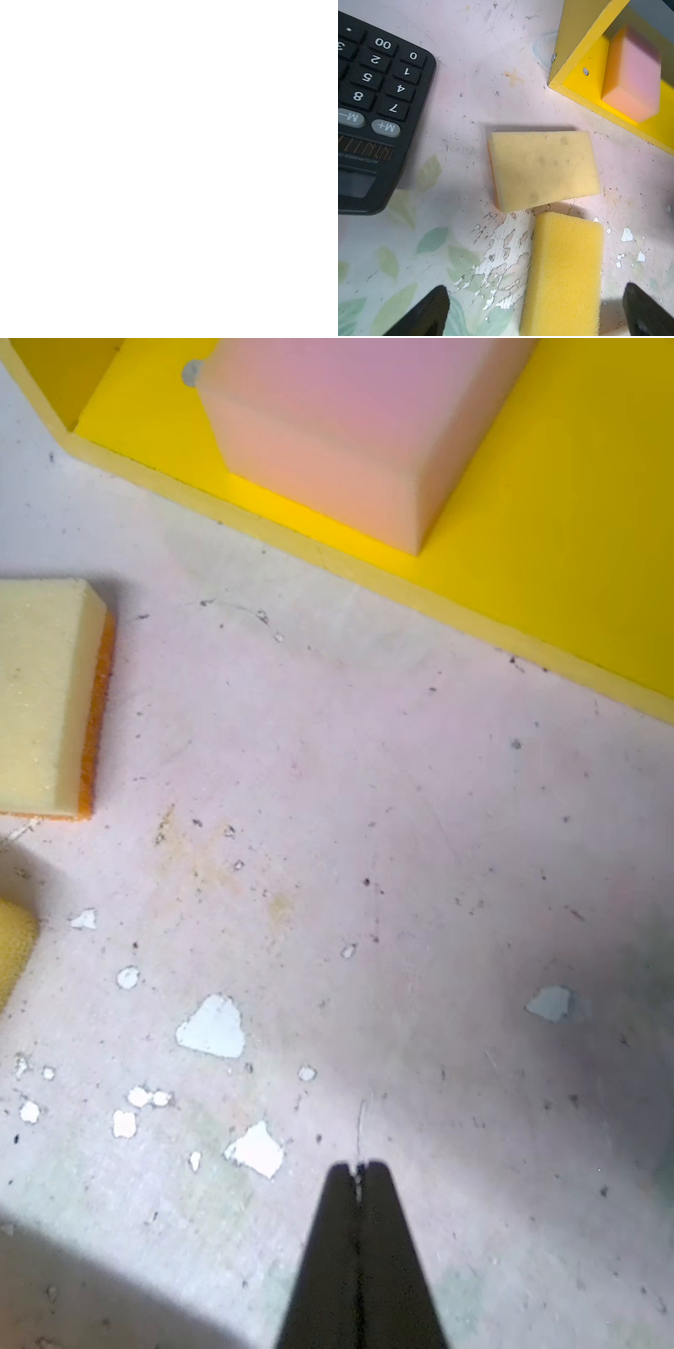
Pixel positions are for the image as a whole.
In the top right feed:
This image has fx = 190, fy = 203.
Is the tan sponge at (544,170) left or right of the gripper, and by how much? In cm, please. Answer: Right by 1.2 centimetres
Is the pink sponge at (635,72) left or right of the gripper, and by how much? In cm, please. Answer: Right by 12.9 centimetres
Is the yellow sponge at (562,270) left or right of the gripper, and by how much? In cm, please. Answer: Right by 2.9 centimetres
